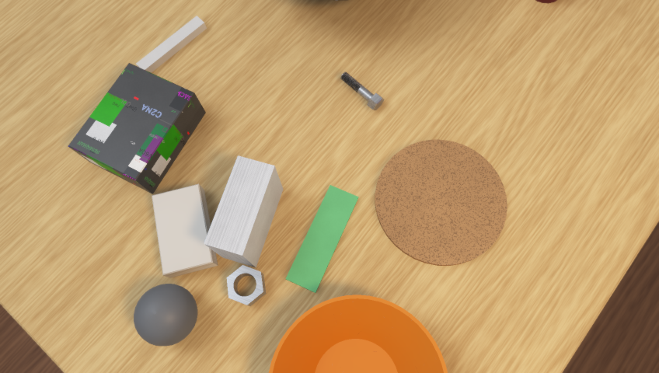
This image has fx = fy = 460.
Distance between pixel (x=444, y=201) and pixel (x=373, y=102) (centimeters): 10.2
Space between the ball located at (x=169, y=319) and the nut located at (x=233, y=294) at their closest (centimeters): 2.3
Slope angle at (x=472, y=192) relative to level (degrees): 0
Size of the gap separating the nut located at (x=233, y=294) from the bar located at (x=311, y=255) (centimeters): 1.6
